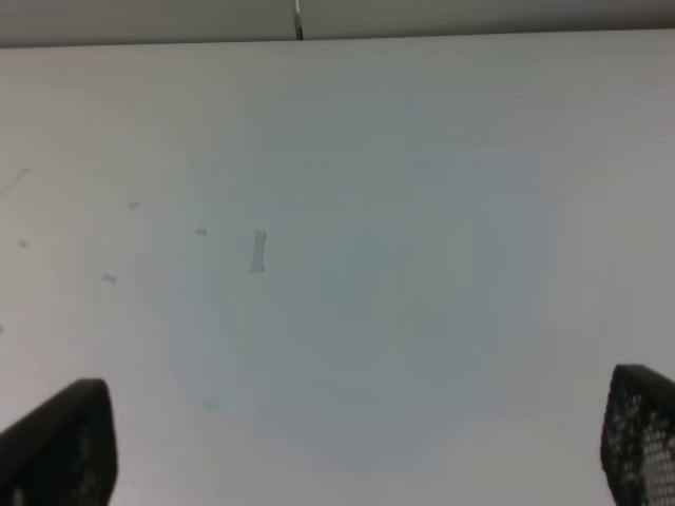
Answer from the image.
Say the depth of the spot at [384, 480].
Approximately 14.5 in.
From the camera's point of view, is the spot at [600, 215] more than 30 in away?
no
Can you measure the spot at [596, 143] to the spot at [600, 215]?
roughly 3.3 in
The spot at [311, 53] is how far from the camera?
That's 25.3 in.
